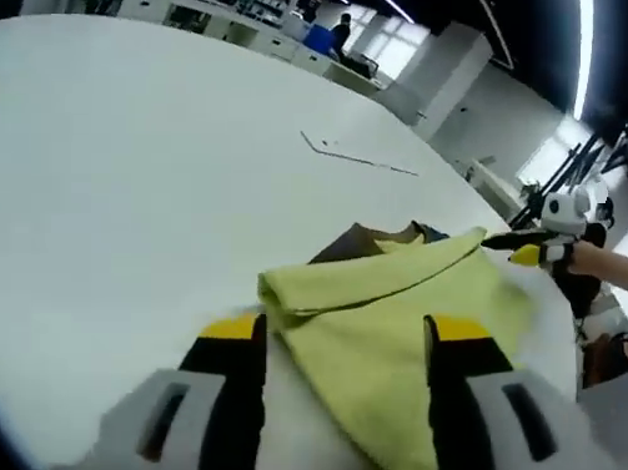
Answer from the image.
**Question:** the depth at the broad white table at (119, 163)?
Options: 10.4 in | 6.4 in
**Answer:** 6.4 in

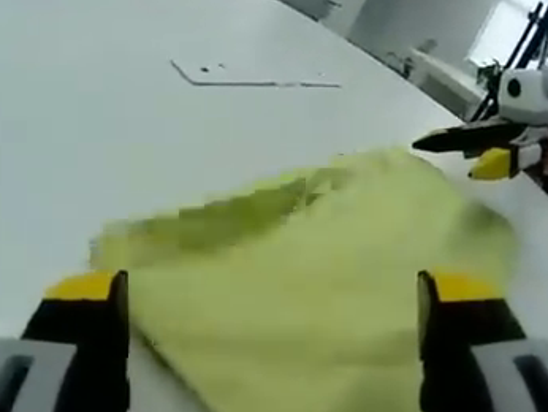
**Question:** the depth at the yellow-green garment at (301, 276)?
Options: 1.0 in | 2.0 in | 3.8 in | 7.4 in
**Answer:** 7.4 in

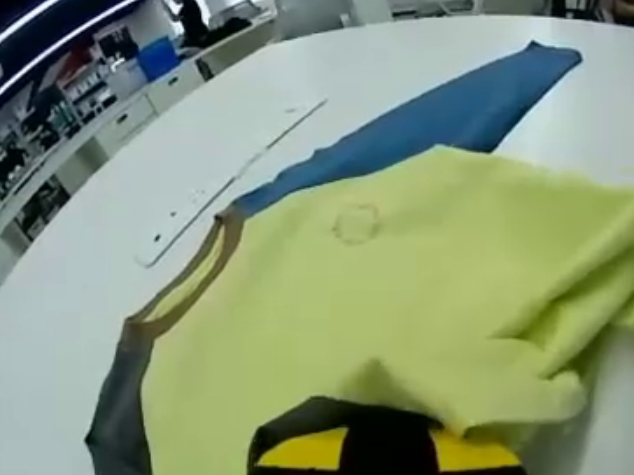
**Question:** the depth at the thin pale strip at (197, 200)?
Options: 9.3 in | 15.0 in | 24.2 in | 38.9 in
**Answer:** 15.0 in

